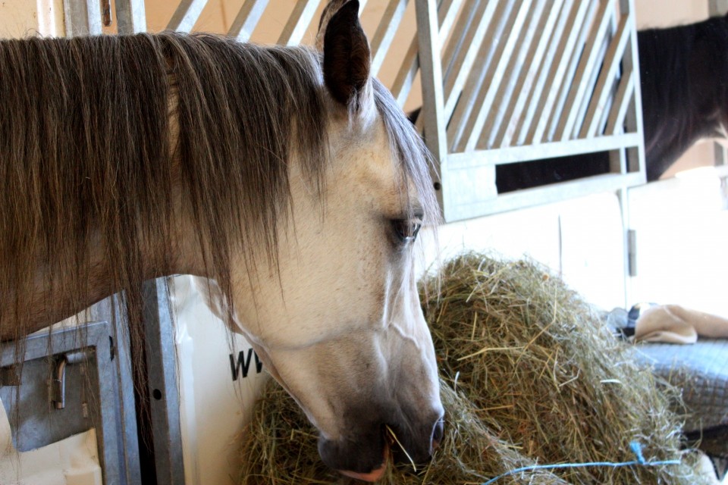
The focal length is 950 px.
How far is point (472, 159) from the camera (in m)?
2.593
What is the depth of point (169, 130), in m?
1.571
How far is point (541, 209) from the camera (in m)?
2.859
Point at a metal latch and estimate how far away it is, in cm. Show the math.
Location: (62, 375)
Edge pixels: (53, 402), (76, 351)
Apparent size = √((76 - 53)² + (402 - 351)²) = 56 px
Physical size ≈ 10.7 cm
Depth = focal length · physical size / apparent size = 950 · 10.7 / 56 = 181.5 cm
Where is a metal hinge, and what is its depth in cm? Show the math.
Location: (632, 252)
Edge pixels: (632, 229), (632, 276)
Apparent size = 276 - 229 = 47 px
Physical size ≈ 16.2 cm
Depth = focal length · physical size / apparent size = 950 · 16.2 / 47 = 327.4 cm
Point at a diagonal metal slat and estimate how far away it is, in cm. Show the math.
Location: (607, 78)
Edge pixels: (585, 137), (628, 13)
Apparent size = √((628 - 585)² + (137 - 13)²) = 131 px
Physical size ≈ 45.0 cm
Depth = focal length · physical size / apparent size = 950 · 45.0 / 131 = 326.3 cm
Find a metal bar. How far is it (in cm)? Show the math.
Location: (544, 195)
Edge pixels: (446, 219), (643, 178)
Apparent size = √((643 - 446)² + (219 - 178)²) = 201 px
Physical size ≈ 60.3 cm
Depth = focal length · physical size / apparent size = 950 · 60.3 / 201 = 285.0 cm
